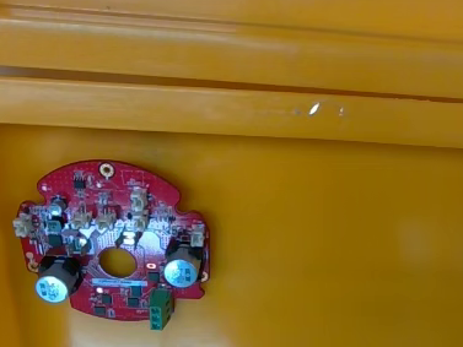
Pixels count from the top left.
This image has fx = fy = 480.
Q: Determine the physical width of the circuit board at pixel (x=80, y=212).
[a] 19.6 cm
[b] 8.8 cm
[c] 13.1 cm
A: b
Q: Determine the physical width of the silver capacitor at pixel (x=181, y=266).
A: 1.7 cm.
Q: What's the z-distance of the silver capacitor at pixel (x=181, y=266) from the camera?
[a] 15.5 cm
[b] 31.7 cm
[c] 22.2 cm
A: c
